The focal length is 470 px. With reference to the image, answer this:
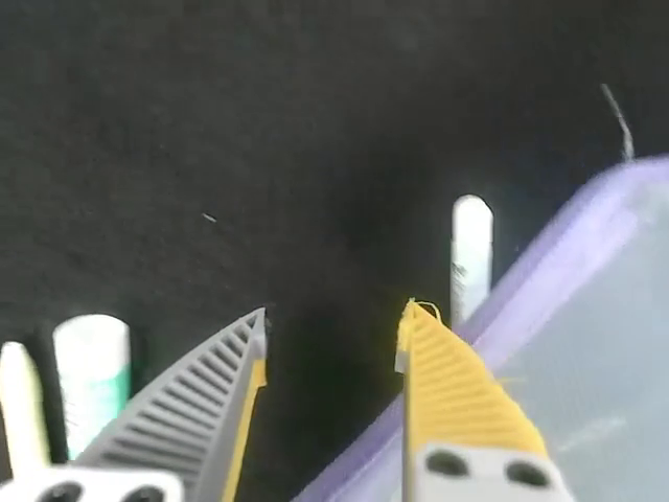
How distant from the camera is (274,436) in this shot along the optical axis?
19.0 cm

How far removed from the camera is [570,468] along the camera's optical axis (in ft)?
0.582

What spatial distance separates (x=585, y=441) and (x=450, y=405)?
120 millimetres

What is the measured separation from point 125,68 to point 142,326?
0.086 meters

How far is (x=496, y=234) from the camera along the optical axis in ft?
0.535

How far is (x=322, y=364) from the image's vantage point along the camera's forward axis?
0.179 m

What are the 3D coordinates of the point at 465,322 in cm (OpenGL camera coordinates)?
(5.1, -2.8, -17.0)

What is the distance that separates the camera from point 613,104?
14.9 centimetres

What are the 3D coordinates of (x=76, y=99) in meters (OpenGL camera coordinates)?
(-0.072, 0.042, -0.139)

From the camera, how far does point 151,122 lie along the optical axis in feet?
0.468

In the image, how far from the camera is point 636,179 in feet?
0.516

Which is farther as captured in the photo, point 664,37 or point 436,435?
point 664,37

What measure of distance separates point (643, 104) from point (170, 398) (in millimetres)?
161

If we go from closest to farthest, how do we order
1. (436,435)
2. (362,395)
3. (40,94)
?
(436,435) → (40,94) → (362,395)

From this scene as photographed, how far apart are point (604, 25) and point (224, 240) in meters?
0.133

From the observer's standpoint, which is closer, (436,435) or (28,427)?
(436,435)

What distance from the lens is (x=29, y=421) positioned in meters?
0.166
